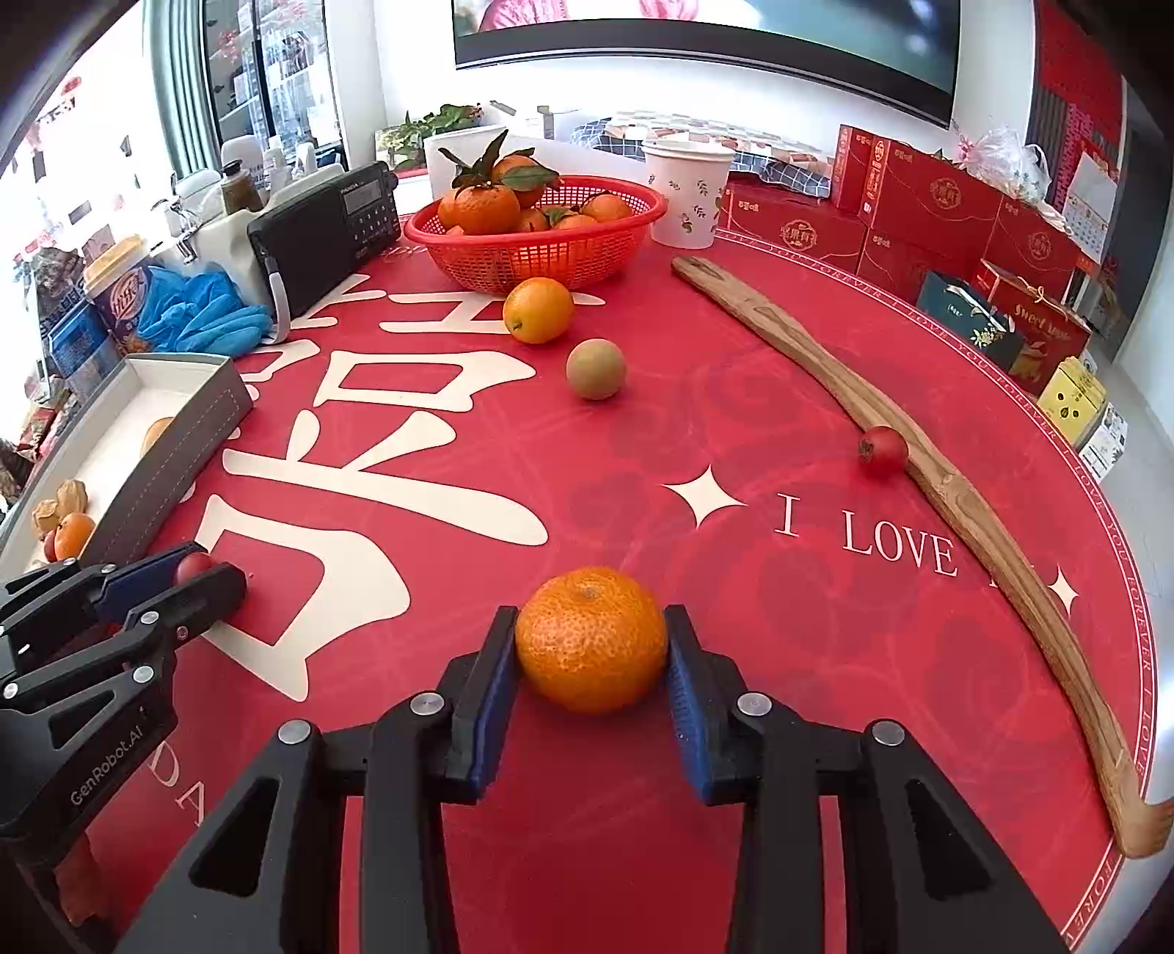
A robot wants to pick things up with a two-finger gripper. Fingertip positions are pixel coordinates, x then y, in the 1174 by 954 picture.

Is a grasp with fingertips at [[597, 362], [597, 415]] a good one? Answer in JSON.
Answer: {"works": true}

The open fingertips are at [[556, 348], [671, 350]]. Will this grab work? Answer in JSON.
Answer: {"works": false, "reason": "misses"}

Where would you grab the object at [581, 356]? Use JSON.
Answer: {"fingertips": [[529, 385], [665, 389]]}

